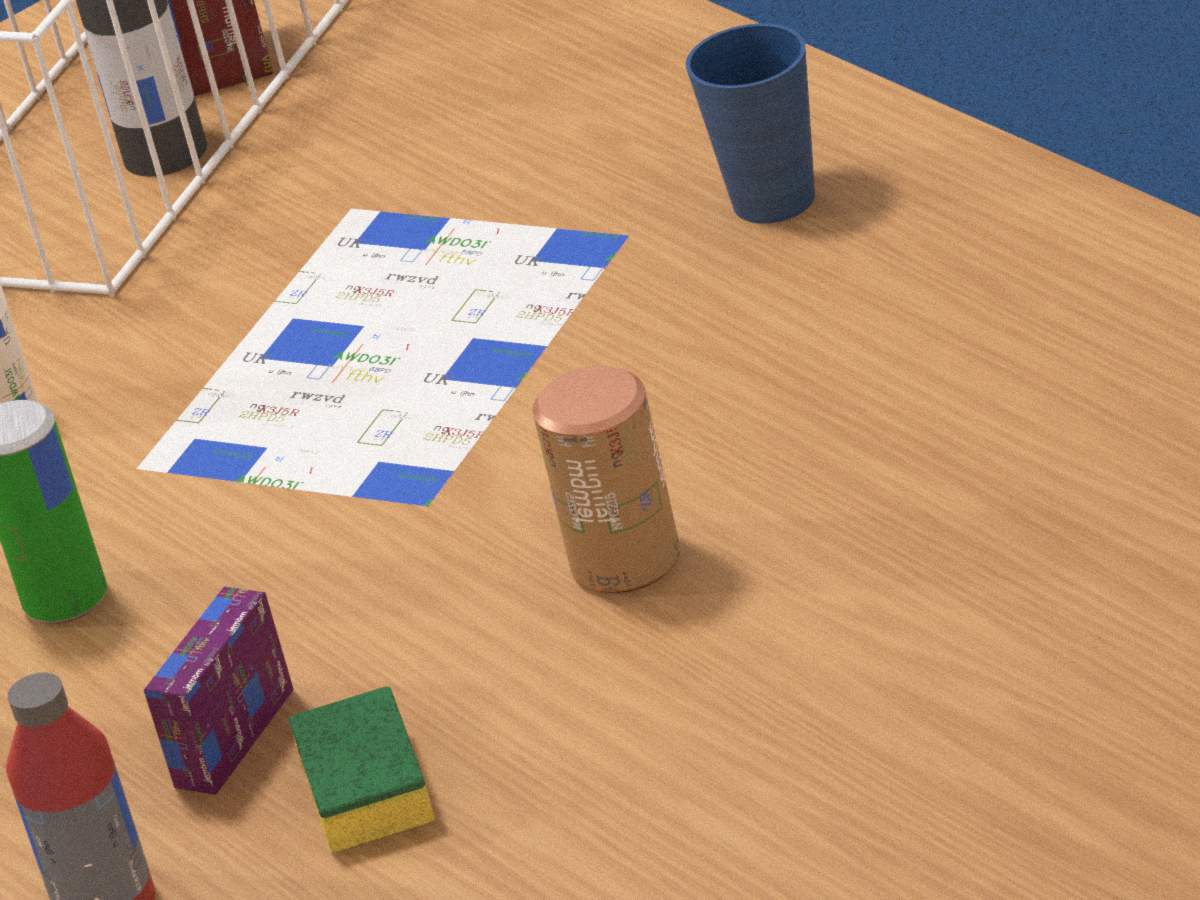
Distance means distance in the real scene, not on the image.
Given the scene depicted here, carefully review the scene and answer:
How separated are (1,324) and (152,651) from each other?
0.286 m

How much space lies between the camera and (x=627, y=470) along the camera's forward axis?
2576 millimetres

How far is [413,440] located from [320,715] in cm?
30.7

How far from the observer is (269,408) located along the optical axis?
9.364ft

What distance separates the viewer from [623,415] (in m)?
2.561

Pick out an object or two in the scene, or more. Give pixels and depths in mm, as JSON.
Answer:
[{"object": "sponge", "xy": [361, 769], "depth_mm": 2487}, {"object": "bottle", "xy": [72, 799], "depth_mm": 2408}]

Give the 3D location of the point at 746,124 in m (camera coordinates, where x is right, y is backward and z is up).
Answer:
(0.093, -2.867, 0.208)

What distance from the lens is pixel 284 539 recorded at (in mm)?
2735

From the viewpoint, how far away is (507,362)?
2.846 meters

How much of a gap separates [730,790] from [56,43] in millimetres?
1040

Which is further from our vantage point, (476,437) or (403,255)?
(403,255)

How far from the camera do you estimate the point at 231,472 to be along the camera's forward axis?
9.199ft

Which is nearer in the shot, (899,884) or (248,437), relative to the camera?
(899,884)

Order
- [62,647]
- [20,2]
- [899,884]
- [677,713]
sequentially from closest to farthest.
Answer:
[899,884] → [677,713] → [62,647] → [20,2]

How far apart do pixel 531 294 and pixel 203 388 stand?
0.220 meters

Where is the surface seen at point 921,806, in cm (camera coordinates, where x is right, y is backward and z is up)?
(17.3, -242.1, -19.2)

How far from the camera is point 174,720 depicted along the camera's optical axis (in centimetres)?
251.9

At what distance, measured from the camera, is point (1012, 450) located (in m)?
2.668
